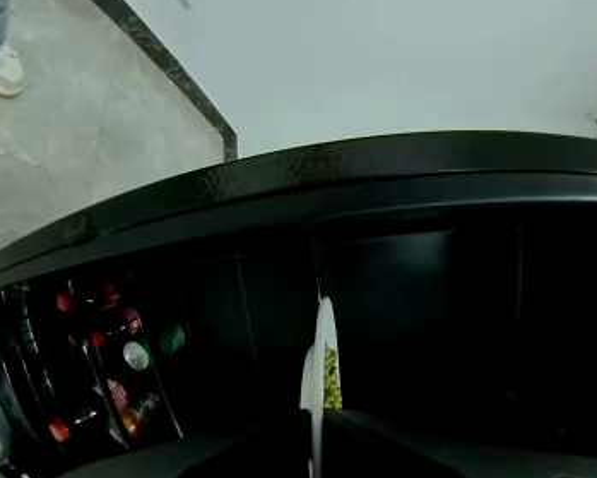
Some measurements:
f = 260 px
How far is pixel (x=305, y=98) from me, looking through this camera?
53.9 in or so.
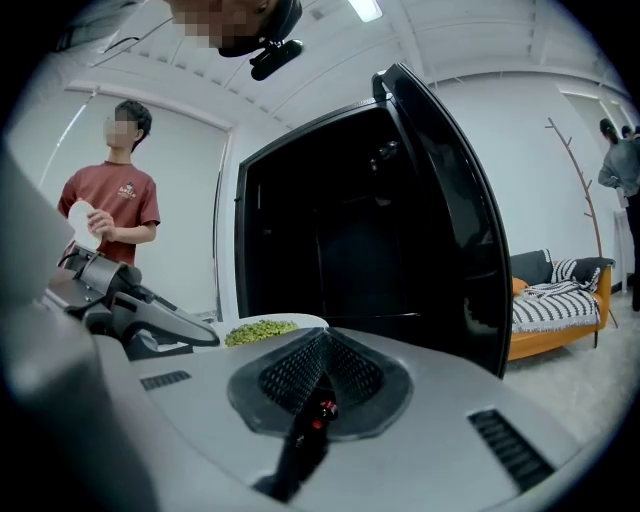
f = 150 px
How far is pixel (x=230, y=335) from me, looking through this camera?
5.6 in or so.
